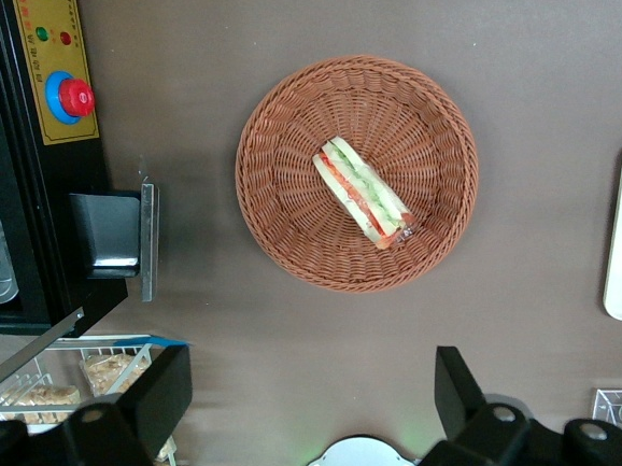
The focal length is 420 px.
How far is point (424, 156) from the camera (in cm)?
53.0
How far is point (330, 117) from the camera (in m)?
0.521
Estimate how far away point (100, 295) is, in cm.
54.7
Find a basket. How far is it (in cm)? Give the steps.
Pixel: (280, 117)
Edges: (235, 174), (478, 174)
Size in the image = 478 − 235 = 243 px
True size ≈ 29.2 cm
Depth = focal length × true size ÷ size in the image = 420 × 29.2 ÷ 243 = 50.5 cm
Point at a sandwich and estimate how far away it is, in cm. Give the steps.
Pixel: (362, 191)
Edges: (344, 207), (381, 178)
Size in the image = √((381 − 344)² + (207 − 178)²) = 47 px
True size ≈ 5.3 cm
Depth = focal length × true size ÷ size in the image = 420 × 5.3 ÷ 47 = 47.4 cm
